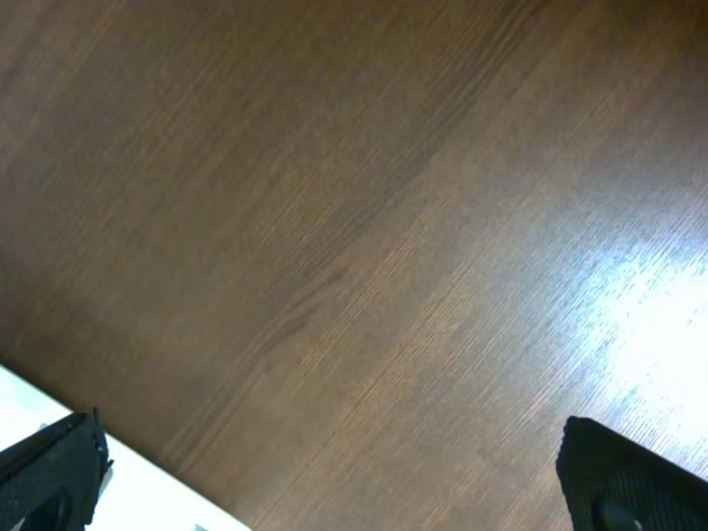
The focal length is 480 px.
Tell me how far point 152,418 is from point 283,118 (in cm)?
26.4

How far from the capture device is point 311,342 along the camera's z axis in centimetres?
38.1

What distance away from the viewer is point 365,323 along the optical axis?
38.2 cm

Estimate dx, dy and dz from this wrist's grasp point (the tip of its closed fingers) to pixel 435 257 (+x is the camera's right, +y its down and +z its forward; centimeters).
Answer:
(6.9, -4.1, 28.7)

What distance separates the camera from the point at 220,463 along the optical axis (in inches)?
15.03

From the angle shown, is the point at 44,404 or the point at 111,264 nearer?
the point at 44,404

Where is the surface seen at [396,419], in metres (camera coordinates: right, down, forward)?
(0.033, 0.123, 0.384)

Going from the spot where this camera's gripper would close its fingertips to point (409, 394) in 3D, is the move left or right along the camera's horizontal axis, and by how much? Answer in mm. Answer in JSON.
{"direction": "right", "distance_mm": 49}

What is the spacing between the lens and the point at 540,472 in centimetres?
38.7

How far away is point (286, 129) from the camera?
378mm

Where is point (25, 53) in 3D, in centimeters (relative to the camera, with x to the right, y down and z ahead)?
(-26.9, -17.3, 37.3)

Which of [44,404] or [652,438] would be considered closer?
[44,404]

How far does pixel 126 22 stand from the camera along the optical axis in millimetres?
375

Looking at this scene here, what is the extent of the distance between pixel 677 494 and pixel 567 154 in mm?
358

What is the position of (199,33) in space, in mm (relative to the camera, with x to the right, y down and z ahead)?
(-124, -187, 376)

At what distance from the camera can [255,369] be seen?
14.99 inches

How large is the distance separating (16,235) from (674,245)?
1.729ft

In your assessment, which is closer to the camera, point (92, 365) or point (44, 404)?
point (44, 404)

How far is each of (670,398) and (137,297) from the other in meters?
0.431

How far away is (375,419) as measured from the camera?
1.257 ft

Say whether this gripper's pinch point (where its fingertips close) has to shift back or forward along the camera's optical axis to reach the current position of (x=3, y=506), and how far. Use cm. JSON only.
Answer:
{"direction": "back", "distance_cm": 3.0}

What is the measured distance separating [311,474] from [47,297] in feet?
0.851

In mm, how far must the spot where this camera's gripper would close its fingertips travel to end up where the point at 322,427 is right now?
304

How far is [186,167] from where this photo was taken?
0.378 m
